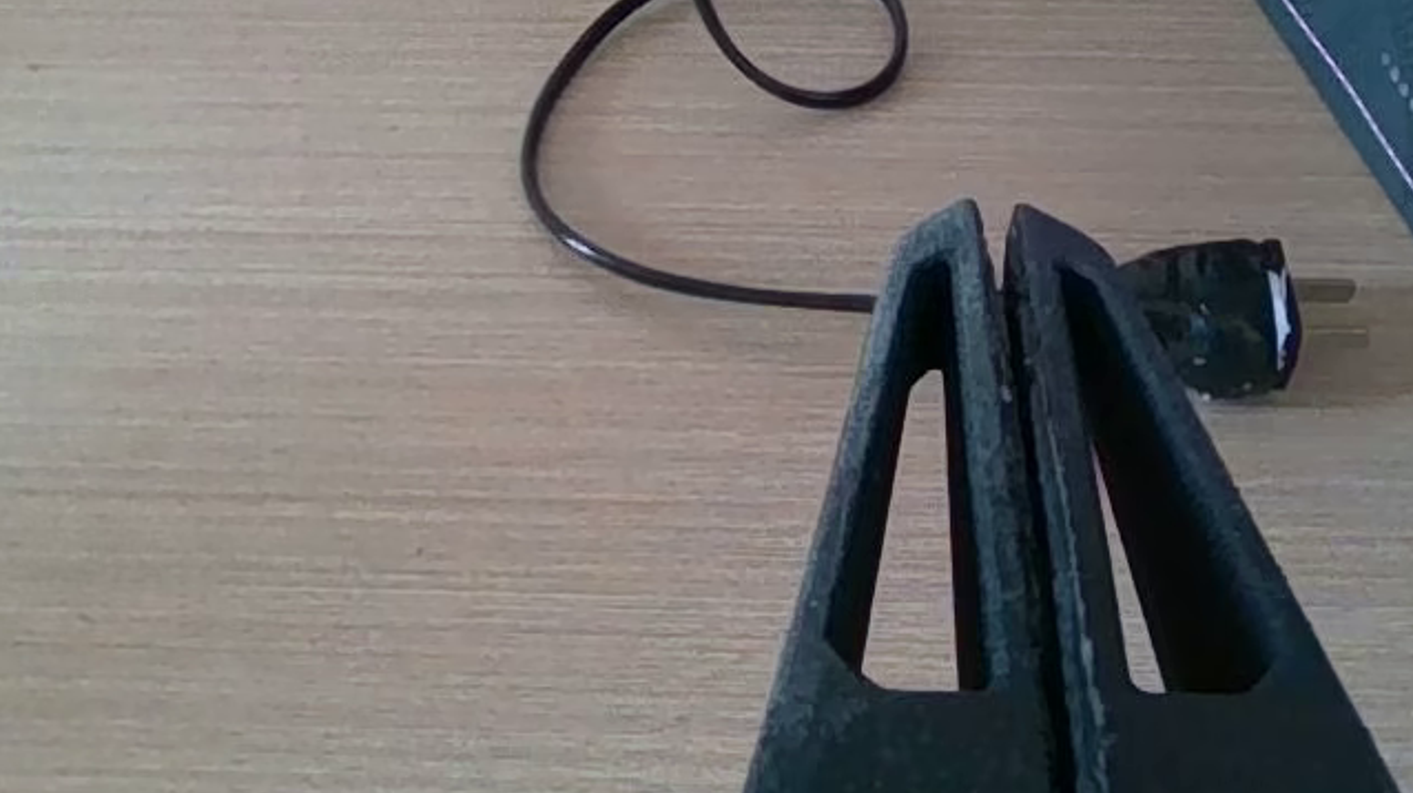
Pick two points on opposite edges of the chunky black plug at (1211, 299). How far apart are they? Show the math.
True size ≈ 3.2 cm
Opposite edges: (1204, 241), (1224, 399)
Apparent size = √((1224 − 1204)² + (399 − 241)²) = 159 px
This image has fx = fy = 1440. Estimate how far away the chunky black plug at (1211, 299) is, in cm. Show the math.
Distance = focal length × true size ÷ apparent size = 1440 × 3.2 ÷ 159 = 29.0 cm
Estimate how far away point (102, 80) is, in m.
0.36
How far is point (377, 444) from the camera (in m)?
0.28
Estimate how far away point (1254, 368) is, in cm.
28.2
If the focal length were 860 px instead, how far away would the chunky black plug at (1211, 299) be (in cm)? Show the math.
Distance = focal length × true size ÷ apparent size = 860 × 3.2 ÷ 159 = 17.3 cm
